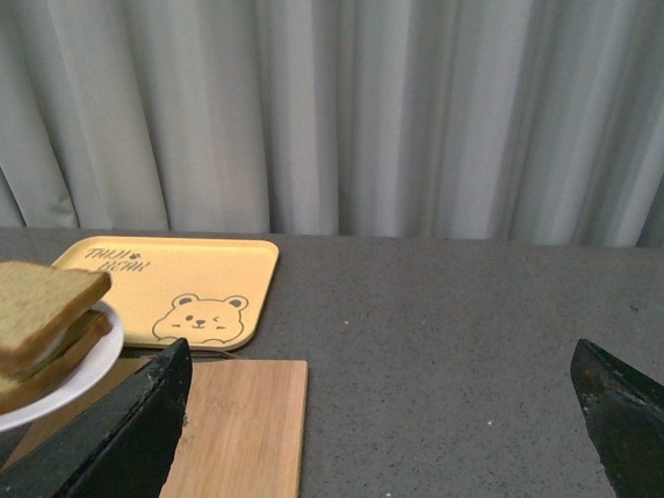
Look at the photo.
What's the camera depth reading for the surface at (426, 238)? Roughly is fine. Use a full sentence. From the viewpoint of this photo, the surface at (426, 238) is 29 inches away.
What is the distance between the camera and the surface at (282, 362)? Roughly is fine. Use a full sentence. By my estimate, the surface at (282, 362) is 19 inches from the camera.
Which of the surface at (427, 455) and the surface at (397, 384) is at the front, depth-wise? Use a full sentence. Measured from the camera, the closer of the surface at (427, 455) and the surface at (397, 384) is the surface at (427, 455).
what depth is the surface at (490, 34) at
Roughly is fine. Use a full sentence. By my estimate, the surface at (490, 34) is 23 inches from the camera.
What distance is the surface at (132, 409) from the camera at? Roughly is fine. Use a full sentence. The range from the camera to the surface at (132, 409) is 3 inches.
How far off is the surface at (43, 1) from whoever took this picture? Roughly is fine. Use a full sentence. In this image, the depth of the surface at (43, 1) is roughly 23 inches.
